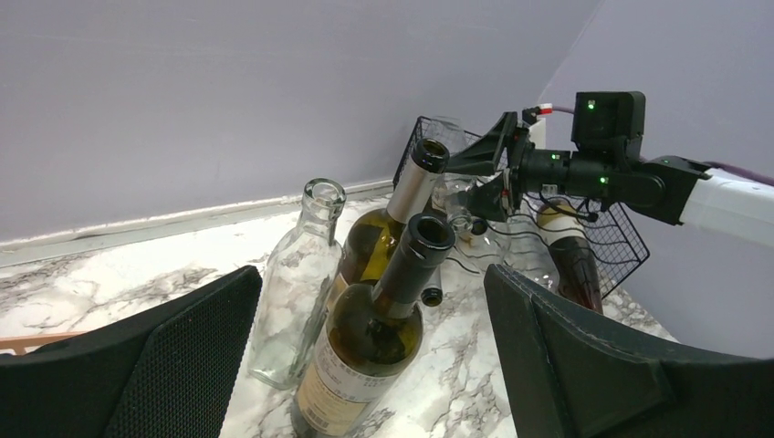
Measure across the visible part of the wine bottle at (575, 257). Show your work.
Real size: about 6.4 cm
Opposite edges: (555, 264), (592, 252)
Size in the image = sqrt((592 - 555)^2 + (264 - 252)^2) = 39 px
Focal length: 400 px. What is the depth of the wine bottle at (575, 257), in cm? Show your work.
Depth = focal length * real size / size in the image = 400 * 6.4 / 39 = 65.6 cm
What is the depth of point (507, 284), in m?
0.127
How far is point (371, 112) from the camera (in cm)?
61.0
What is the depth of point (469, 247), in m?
0.639
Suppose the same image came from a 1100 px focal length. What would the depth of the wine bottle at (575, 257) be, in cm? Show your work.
Depth = focal length * real size / size in the image = 1100 * 6.4 / 39 = 180.5 cm
